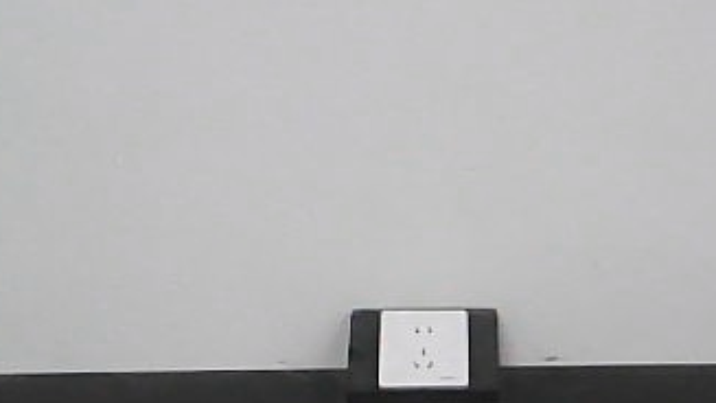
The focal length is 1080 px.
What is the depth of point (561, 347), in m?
1.11
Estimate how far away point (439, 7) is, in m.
0.96
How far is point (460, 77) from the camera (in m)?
0.99
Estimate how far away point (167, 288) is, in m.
1.06
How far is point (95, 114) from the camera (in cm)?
99.6
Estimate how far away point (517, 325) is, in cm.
109.8
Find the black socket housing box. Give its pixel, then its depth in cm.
(430, 360), 103.6 cm
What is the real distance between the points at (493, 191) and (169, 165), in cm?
30.7
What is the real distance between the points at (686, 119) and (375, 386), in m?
0.39
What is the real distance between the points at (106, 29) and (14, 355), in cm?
35.5
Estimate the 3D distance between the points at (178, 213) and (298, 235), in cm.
11.5
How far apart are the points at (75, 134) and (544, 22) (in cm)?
44.7
